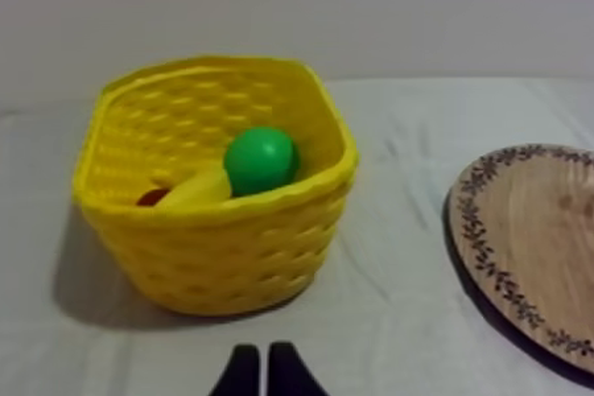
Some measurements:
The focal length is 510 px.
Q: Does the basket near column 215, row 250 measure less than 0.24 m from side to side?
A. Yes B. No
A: A. Yes
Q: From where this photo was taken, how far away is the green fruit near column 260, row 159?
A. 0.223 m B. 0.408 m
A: B. 0.408 m
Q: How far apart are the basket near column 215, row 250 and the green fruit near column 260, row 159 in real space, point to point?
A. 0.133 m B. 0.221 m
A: A. 0.133 m
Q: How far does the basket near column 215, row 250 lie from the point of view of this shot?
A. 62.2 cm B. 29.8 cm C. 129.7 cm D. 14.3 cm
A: B. 29.8 cm
